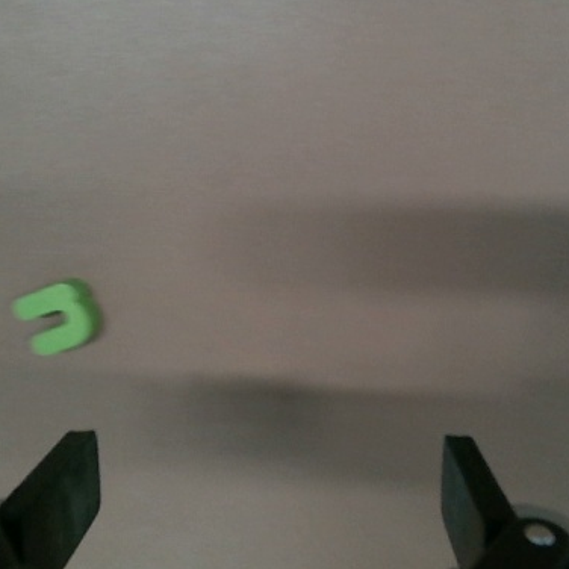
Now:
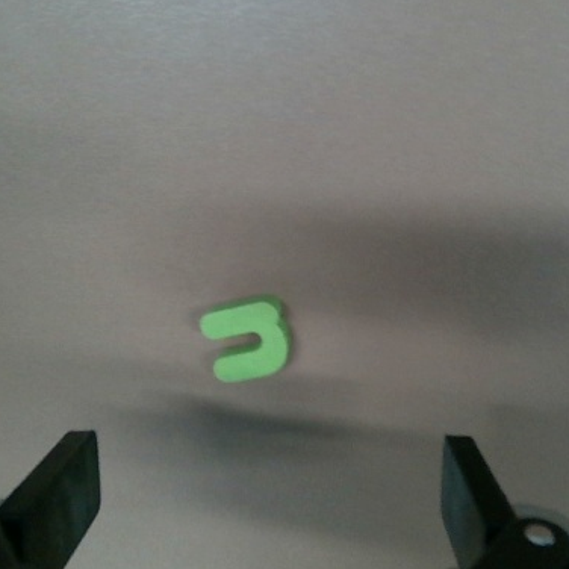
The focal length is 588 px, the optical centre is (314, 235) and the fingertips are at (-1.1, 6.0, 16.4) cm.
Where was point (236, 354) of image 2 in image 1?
[49, 331]
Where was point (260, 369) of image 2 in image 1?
[69, 341]
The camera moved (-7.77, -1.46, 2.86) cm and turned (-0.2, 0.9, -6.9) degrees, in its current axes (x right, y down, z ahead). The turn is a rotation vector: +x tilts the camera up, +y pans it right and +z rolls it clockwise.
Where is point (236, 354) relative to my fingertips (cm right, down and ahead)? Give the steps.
Match in image 1: (49, 331)
Lens distortion: small
Corrected for the turn = (49, 331) rotated by (0.2, -0.9, 6.9) degrees = (28, 296)
Shift in x = 28 - 236 = -208 px
Pixels from centre = 28 - 314 = -286 px
Depth = (focal length · move right - pixels from centre · move ahead) / shift = (588 · (-7.77) - (-286) · 2.86) / (-208) = (-4568.76 - (-817.96)) / (-208) = -3750.8 / (-208) = 18.0 cm
Right of the camera = (x - centre x) · depth / focal length = (236 - 314) · 18.0 / 588 = -2.4 cm
Down from the camera = (y - centre y) · depth / focal length = (354 - 235) · 18.0 / 588 = 3.6 cm
Offset = (right, down, depth) - fingertips = (-2.4, 3.6, 18.0) - (-1.1, 6.0, 16.4) = (-1.3, -2.4, 1.6) cm
Between the fingers? no
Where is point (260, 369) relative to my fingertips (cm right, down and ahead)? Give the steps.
Match in image 1: (69, 341)
Lens distortion: small
Corrected for the turn = (69, 341) rotated by (0.2, -0.9, 6.9) degrees = (47, 309)
Shift in x = 47 - 260 = -213 px
Pixels from centre = 47 - 314 = -267 px
Depth = (focal length · move right - pixels from centre · move ahead) / shift = (588 · (-7.77) - (-267) · 2.86) / (-213) = (-4568.76 - (-763.62)) / (-213) = -3805.14 / (-213) = 17.9 cm
Right of the camera = (x - centre x) · depth / focal length = (260 - 314) · 17.9 / 588 = -1.6 cm
Down from the camera = (y - centre y) · depth / focal length = (369 - 235) · 17.9 / 588 = 4.1 cm
Offset = (right, down, depth) - fingertips = (-1.6, 4.1, 17.9) - (-1.1, 6.0, 16.4) = (-0.5, -1.9, 1.5) cm
Between the fingers? no
